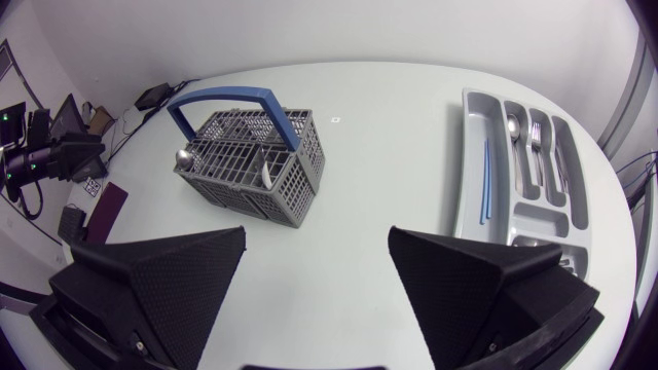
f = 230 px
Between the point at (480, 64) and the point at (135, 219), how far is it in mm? 1051 millimeters
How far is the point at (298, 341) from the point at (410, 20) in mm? 721 millimeters
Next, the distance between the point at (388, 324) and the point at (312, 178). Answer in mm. 242 millimeters
